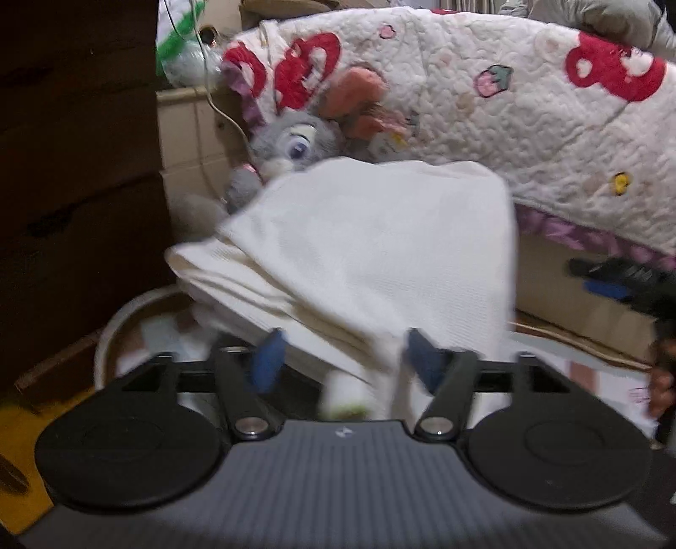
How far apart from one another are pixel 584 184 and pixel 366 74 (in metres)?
0.408

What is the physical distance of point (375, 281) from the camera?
8.24 inches

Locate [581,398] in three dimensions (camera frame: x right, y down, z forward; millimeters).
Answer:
(64, 36, 60)

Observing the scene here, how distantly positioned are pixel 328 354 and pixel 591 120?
0.527m

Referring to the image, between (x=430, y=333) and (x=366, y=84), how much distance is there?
46.4cm

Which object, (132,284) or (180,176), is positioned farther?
(180,176)

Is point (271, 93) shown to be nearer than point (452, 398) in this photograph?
No

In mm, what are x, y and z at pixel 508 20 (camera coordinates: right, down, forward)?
(314, -457, 396)

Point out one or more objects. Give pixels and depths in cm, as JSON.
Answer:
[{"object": "cream knitted garment", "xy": [359, 254], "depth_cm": 23.1}, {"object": "grey plush rabbit", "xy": [292, 144], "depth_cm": 55.6}, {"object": "white quilt", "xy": [486, 106], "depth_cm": 45.6}, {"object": "dark wooden cabinet", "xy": [76, 169], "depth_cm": 27.1}, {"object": "round white basin", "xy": [127, 330], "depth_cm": 36.0}]

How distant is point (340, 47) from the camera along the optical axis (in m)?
0.603

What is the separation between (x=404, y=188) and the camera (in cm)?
30.5

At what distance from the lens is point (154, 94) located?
317mm

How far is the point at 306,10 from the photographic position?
66.4cm

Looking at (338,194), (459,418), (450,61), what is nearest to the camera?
(459,418)

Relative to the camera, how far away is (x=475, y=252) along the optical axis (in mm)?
220

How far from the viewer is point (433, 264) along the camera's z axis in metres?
0.214

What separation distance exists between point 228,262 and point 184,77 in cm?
54.4

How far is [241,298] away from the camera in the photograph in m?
0.222
